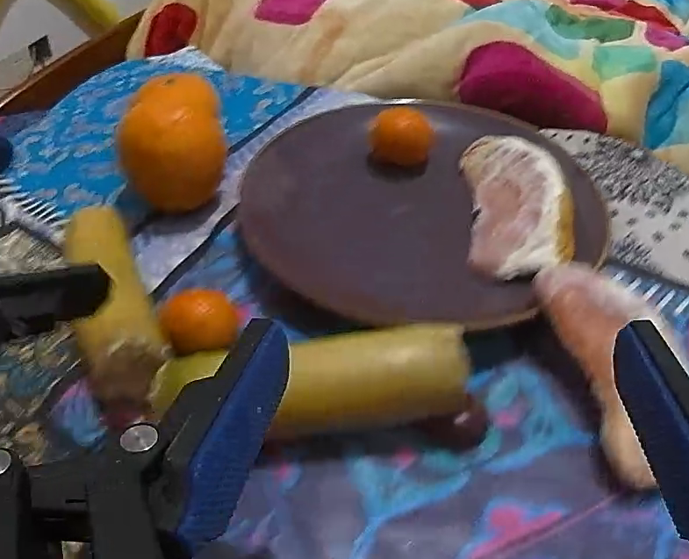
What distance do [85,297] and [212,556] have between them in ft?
0.31

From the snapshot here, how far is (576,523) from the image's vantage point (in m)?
0.17

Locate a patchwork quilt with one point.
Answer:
(552, 35)

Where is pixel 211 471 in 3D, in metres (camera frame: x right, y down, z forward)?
(-0.023, 0.032, 0.084)

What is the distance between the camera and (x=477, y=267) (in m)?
0.26

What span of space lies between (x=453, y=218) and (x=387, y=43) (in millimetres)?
358

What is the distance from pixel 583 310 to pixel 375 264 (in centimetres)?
10.2

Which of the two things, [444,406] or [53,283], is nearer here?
[53,283]

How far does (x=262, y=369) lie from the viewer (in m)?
0.11

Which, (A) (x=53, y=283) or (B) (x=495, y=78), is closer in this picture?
(A) (x=53, y=283)

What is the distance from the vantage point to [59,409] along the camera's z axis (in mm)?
207

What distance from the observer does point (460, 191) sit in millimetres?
304

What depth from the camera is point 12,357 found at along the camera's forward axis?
224mm

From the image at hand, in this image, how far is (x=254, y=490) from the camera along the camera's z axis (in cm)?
18.6

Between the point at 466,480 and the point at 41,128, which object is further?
the point at 41,128

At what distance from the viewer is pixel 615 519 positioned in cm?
17.0

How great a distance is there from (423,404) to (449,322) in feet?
0.14

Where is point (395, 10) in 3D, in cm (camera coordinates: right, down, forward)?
(5.2, -31.4, 58.0)
